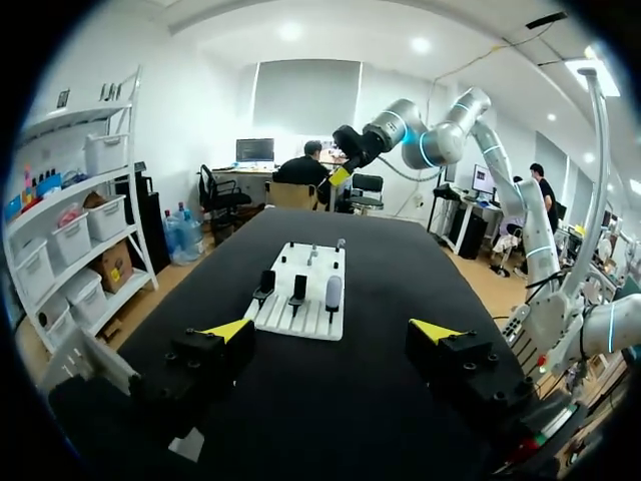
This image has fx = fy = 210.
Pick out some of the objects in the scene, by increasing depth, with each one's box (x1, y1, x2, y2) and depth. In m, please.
1. white plastic board: [244, 243, 346, 341], 0.320 m
2. white desk: [441, 195, 502, 255], 2.042 m
3. black office chair: [348, 174, 384, 215], 2.104 m
4. computer monitor: [472, 164, 495, 194], 2.186 m
5. black office chair: [198, 164, 251, 237], 2.199 m
6. grey window blind: [253, 60, 360, 135], 2.440 m
7. computer monitor: [236, 138, 274, 162], 2.554 m

